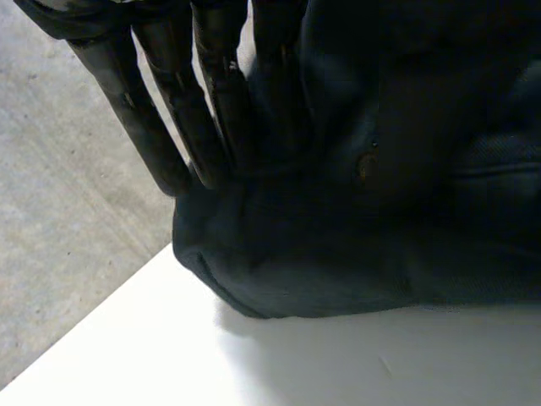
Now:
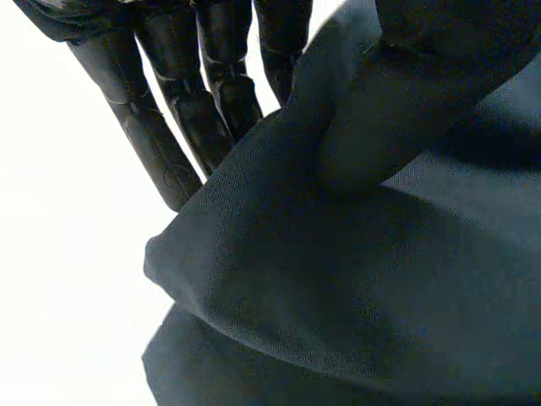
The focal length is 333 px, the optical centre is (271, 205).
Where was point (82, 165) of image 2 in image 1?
out of view
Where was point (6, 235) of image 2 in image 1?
out of view
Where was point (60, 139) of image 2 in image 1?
out of view
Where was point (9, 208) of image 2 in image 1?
out of view
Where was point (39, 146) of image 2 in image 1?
out of view
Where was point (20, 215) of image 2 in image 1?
out of view
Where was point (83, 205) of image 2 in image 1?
out of view
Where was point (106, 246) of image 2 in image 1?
out of view
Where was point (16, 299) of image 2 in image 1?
out of view
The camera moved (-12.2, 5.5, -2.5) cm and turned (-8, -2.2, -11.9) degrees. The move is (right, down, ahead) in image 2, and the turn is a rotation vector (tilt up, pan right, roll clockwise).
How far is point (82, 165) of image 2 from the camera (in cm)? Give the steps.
Same point in image 1: out of view, so can't triangulate
Depth ≈ 47.3 cm
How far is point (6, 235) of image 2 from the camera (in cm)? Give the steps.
Same point in image 1: out of view, so can't triangulate
Depth ≈ 44.3 cm
